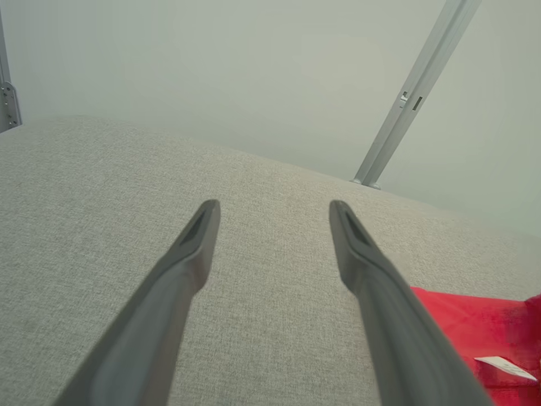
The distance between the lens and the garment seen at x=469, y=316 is 265 millimetres.
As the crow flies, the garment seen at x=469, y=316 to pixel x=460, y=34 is 624 millimetres.
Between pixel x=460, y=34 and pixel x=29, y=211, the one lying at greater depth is pixel x=460, y=34.
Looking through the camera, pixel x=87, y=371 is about 52 millimetres away.
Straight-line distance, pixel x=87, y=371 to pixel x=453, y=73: 821 millimetres.
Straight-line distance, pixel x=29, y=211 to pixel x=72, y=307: 111 millimetres.
